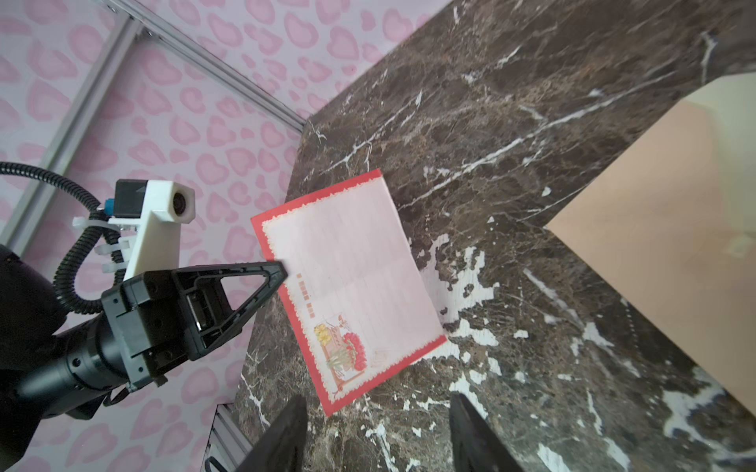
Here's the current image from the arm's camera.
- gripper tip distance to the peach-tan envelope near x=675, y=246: 20.7 centimeters.
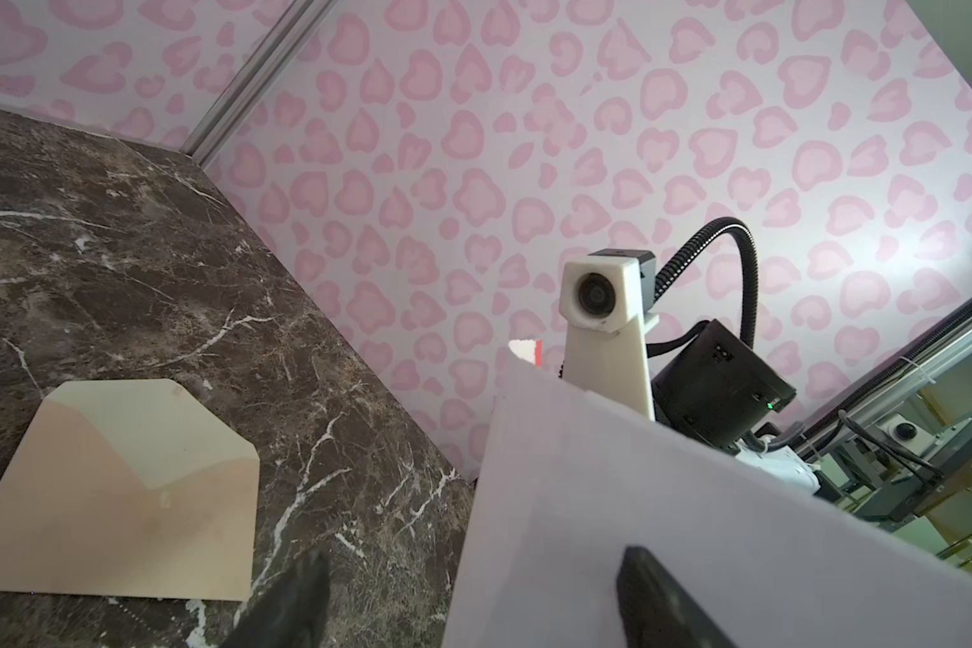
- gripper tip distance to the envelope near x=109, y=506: 31.1 centimeters.
